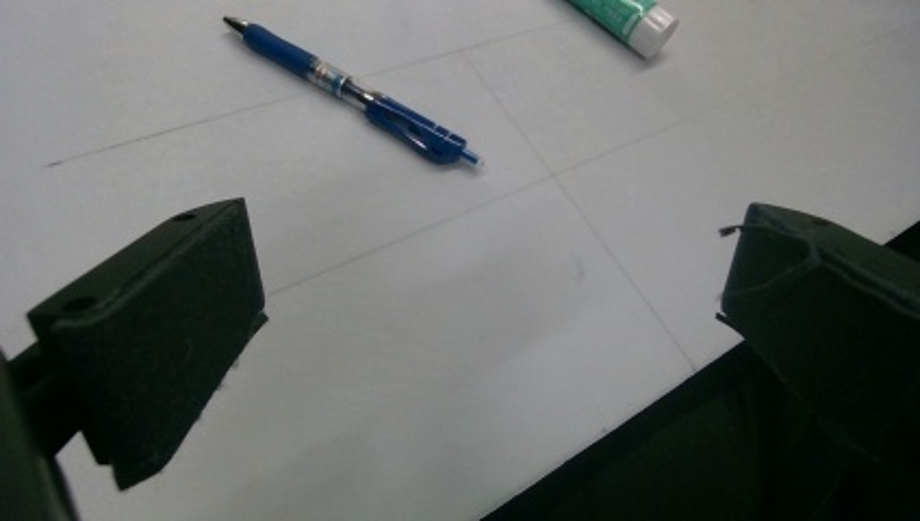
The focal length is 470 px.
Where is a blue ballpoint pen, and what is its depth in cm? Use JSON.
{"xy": [419, 133], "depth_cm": 22.0}
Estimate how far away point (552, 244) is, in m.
0.21
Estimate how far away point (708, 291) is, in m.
0.21
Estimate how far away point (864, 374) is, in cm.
6.3
